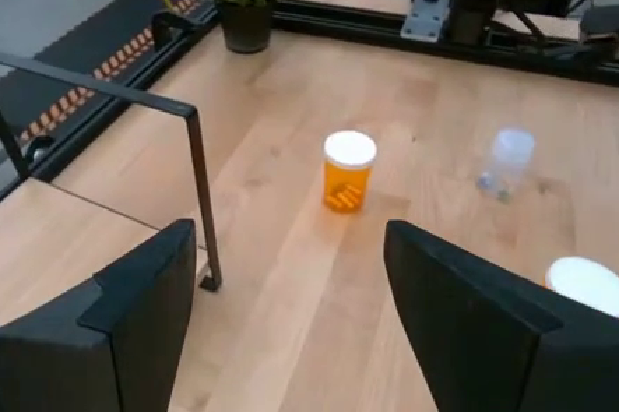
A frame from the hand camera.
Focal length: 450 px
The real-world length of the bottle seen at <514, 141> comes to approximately 6 centimetres.
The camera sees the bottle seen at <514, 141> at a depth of 40 centimetres.
